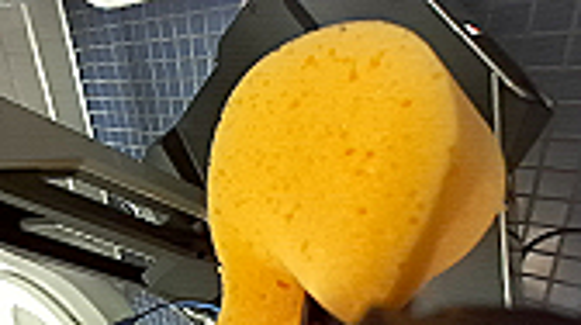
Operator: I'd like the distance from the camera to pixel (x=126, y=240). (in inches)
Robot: 10.4 in, roughly.
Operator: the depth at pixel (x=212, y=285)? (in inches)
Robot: 12.3 in from the camera.
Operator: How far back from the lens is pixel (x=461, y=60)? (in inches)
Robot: Estimated at 10.3 in.
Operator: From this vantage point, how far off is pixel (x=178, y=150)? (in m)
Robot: About 0.538 m.
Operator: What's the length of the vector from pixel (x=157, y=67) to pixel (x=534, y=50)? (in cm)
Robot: Roughly 84.5 cm in a straight line.
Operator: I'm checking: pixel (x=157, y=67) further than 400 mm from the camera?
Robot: Yes.
